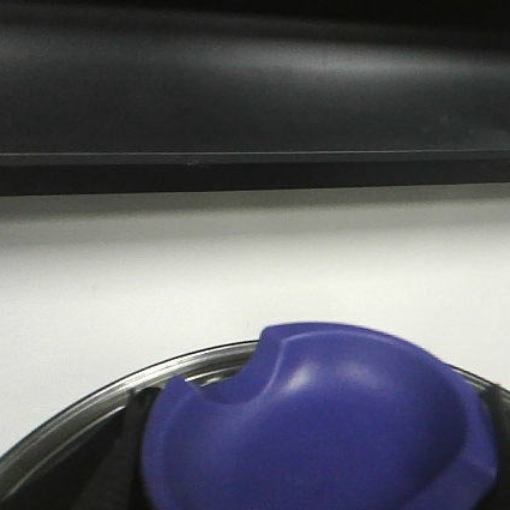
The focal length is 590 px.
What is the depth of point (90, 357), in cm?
40.2
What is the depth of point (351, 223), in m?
0.438
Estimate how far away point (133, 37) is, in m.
0.337
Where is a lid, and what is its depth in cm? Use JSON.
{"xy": [340, 456], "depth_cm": 10.5}
